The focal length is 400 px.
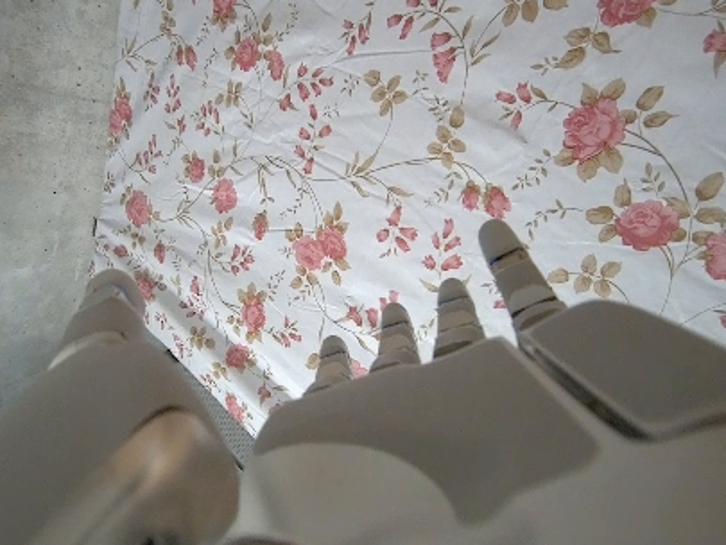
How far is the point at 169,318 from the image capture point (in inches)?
30.75

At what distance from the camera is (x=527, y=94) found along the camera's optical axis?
19.30 inches

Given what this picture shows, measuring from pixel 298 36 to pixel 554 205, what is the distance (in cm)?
41.8

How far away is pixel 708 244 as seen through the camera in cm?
44.5

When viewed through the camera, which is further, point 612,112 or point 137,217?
point 137,217

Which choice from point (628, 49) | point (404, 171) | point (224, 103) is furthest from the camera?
point (224, 103)

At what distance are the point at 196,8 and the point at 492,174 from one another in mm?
566

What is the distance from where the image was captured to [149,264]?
0.792 metres

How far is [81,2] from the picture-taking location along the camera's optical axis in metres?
0.657

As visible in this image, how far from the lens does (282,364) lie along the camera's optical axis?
0.671 metres

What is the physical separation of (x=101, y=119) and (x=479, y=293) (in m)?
0.812

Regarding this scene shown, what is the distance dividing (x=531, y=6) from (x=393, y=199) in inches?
9.67

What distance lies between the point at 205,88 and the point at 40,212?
453 mm

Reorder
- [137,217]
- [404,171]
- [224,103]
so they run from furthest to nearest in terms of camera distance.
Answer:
[137,217], [224,103], [404,171]

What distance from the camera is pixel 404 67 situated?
54.0cm

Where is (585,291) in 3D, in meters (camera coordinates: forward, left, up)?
(0.492, -0.243, -0.020)

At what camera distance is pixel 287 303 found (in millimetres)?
657

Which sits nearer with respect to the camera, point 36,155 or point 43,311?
point 36,155

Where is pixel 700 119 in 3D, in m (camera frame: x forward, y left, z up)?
(0.437, -0.314, 0.134)

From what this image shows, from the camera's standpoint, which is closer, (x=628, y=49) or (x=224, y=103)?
(x=628, y=49)

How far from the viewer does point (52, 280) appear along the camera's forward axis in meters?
0.847

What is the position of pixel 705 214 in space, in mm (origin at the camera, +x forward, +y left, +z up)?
(443, -324, 51)

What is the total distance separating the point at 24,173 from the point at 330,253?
25.29 inches
